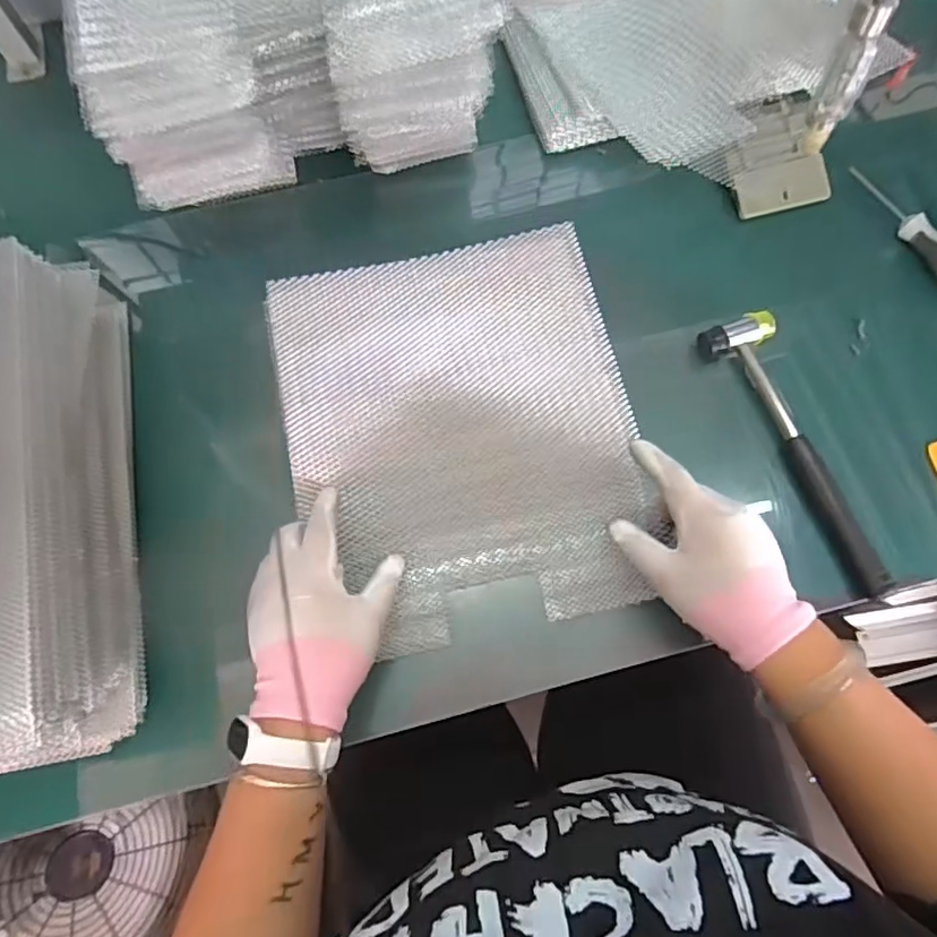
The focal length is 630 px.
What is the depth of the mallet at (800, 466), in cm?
50.4
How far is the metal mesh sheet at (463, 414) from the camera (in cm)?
51.5
